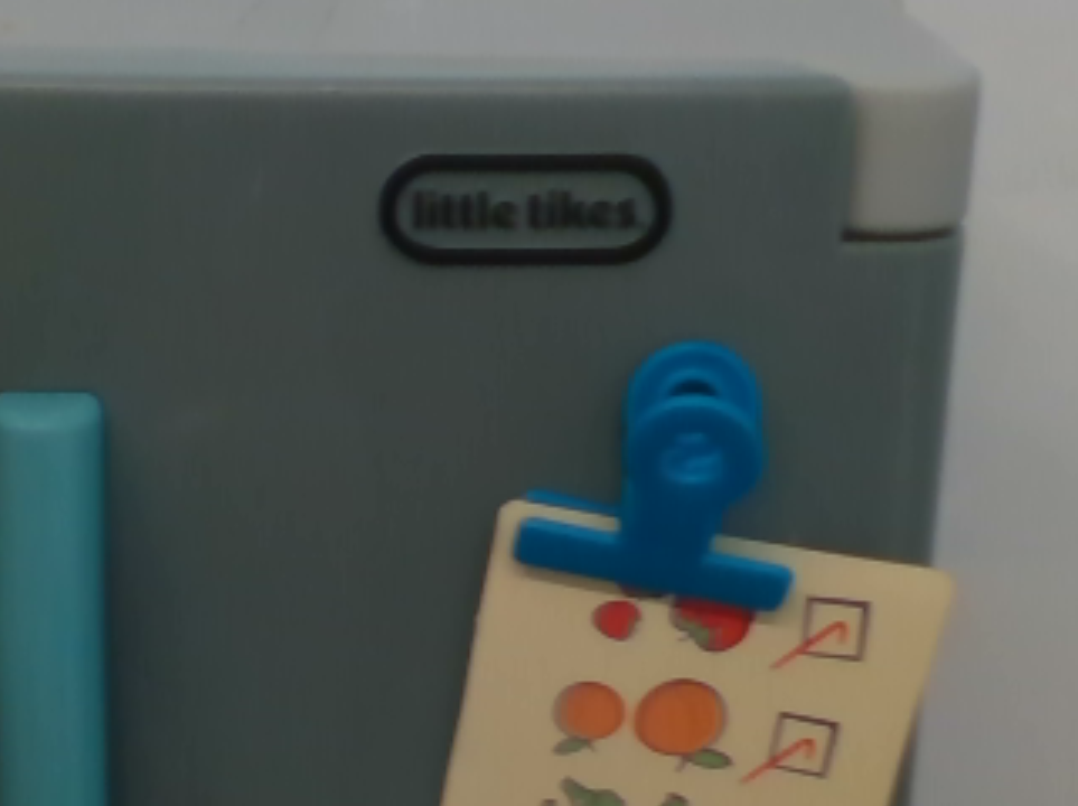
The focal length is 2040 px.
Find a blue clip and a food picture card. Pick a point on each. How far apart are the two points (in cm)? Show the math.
Blue clip: at (673, 471), depth ≈ 34.0 cm
Food picture card: at (696, 740), depth ≈ 36.3 cm
Difference across the image ≈ 4.8 cm
Depth difference = 36.3 − 34.0 = 2.3 cm
Total distance = √(difference across the image² + depth difference²) = √(4.8² + 2.3²) = 5.3 cm
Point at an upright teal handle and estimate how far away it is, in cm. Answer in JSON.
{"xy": [48, 797], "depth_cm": 35.4}
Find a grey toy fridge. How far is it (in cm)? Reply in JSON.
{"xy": [905, 122], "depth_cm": 34.0}
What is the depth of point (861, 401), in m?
0.351
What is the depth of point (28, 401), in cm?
34.6
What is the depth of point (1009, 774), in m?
0.637
